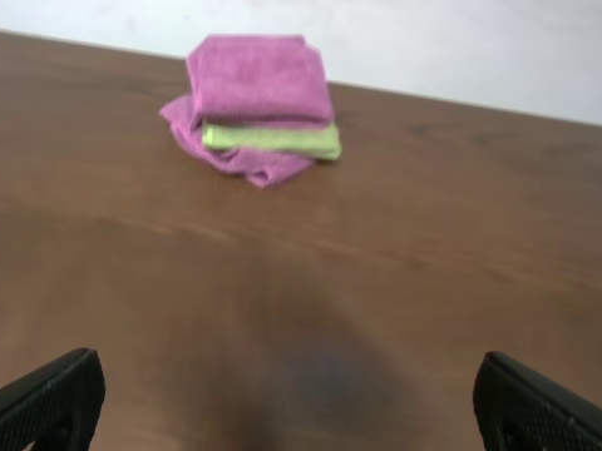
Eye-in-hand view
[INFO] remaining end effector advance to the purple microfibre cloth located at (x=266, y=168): 13.4 in.
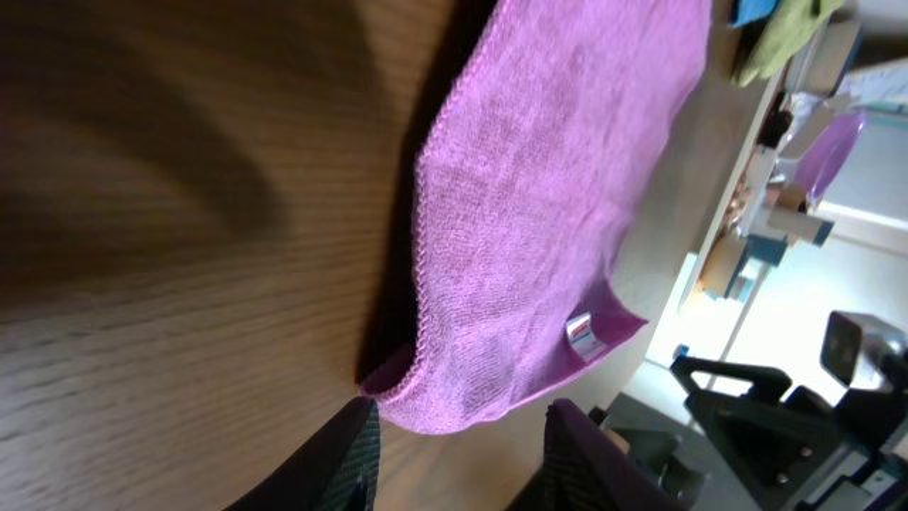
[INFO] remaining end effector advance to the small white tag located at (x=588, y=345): 8.6 in.
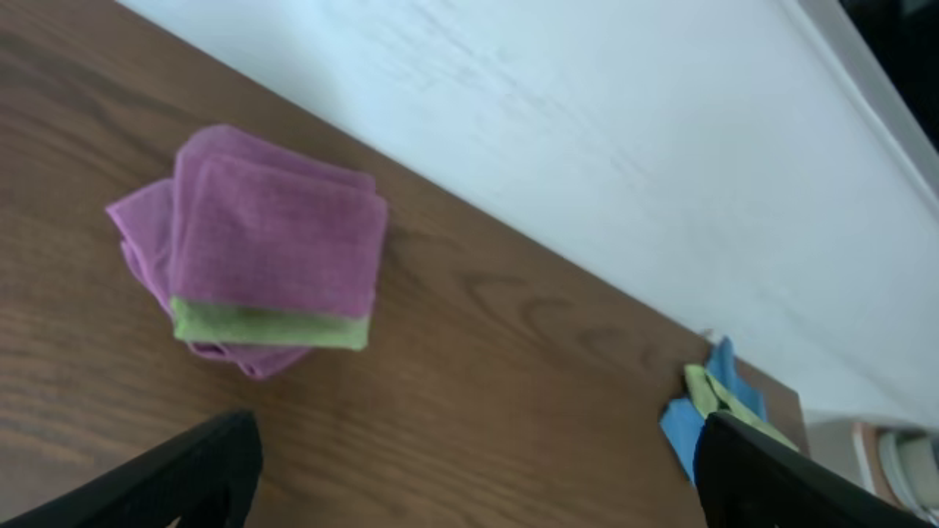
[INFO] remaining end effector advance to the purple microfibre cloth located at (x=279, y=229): 9.7 in.
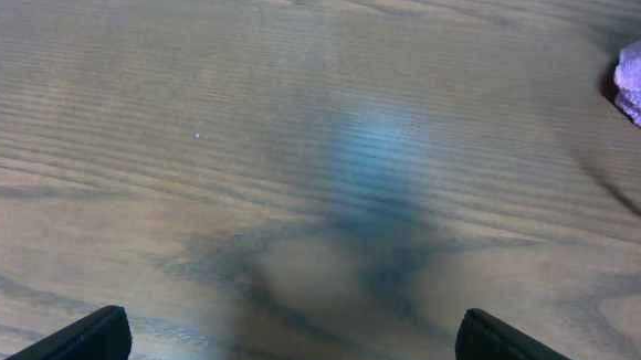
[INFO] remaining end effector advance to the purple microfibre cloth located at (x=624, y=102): 7.2 in.
